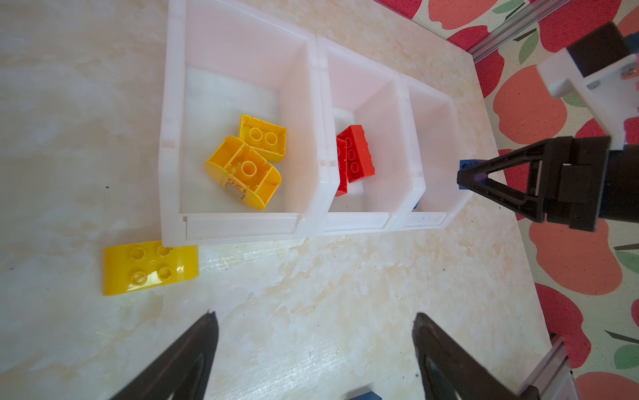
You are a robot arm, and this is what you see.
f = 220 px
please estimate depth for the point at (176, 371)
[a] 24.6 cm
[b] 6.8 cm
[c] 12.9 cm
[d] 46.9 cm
b
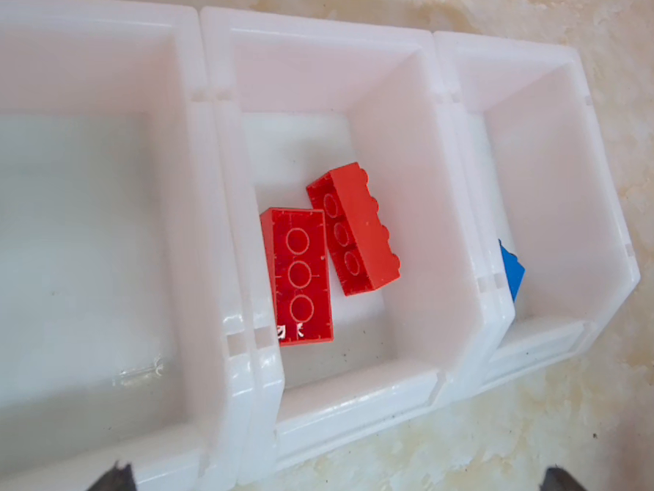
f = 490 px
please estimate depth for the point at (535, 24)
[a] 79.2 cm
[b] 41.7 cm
b
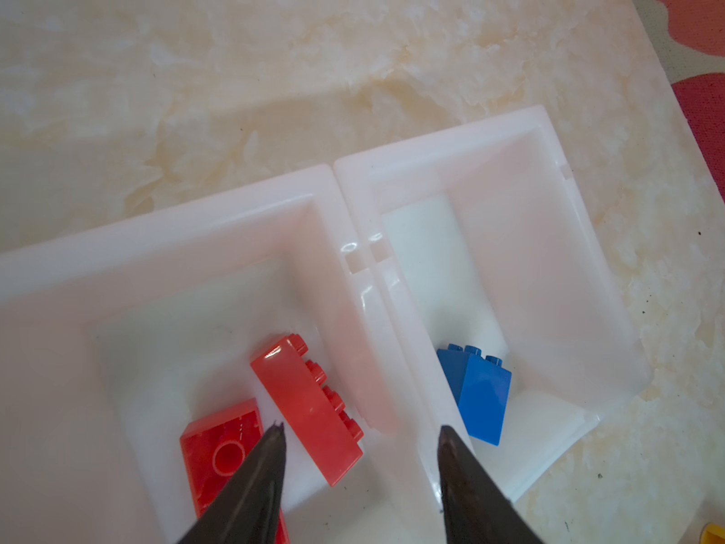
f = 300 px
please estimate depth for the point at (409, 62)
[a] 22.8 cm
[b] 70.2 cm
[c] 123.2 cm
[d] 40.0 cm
a
